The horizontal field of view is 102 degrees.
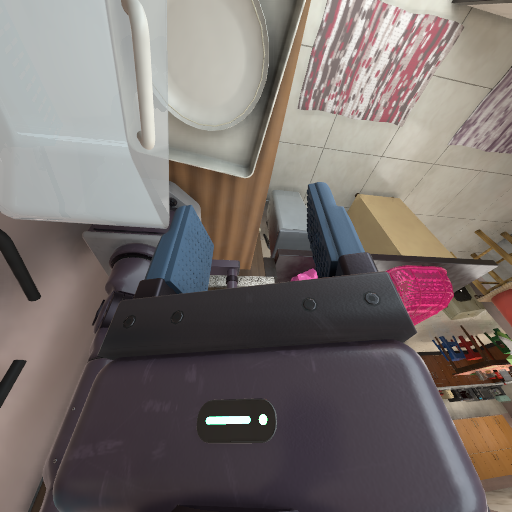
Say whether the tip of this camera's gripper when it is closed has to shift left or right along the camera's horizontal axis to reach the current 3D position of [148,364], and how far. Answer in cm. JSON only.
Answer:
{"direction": "left", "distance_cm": 3.1}

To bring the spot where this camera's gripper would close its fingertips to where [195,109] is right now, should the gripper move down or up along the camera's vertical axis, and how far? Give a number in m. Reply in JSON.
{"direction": "up", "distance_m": 0.253}

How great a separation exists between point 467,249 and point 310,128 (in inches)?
90.54

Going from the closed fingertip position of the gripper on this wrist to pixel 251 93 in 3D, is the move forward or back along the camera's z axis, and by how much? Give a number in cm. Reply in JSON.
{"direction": "forward", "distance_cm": 24.1}

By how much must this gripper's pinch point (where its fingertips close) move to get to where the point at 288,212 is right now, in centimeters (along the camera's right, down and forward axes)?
(20.5, -25.0, 115.6)

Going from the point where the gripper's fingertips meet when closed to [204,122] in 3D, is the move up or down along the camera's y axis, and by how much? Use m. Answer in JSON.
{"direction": "up", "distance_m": 0.236}

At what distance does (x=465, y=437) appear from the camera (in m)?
4.655

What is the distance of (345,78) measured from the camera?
102.1cm

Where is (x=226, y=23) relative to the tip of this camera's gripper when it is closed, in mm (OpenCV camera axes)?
(-43, -328, 181)

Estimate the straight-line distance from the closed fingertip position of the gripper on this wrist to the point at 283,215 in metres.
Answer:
1.159

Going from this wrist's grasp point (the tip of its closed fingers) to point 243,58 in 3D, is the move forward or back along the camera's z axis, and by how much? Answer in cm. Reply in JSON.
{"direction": "forward", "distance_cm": 21.1}

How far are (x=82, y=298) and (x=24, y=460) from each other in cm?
32.1

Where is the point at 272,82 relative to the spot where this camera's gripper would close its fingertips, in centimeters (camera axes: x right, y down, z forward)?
(3.2, -30.5, 25.8)

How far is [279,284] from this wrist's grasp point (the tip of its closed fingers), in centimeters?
7.0

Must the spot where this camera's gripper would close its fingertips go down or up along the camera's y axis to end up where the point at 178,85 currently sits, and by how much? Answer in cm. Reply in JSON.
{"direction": "up", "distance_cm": 27.6}

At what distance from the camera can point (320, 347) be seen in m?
0.056

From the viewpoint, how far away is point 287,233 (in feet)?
3.793

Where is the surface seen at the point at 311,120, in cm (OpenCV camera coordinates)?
(31.3, -76.4, 115.4)

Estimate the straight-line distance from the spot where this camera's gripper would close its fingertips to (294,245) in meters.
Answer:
1.133

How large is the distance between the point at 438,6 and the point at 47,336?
178.4 centimetres
